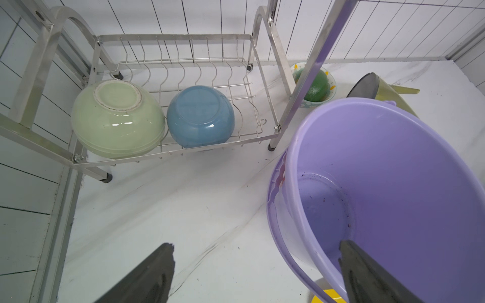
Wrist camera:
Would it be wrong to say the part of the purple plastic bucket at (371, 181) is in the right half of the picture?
no

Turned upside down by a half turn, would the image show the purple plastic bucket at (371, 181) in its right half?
no

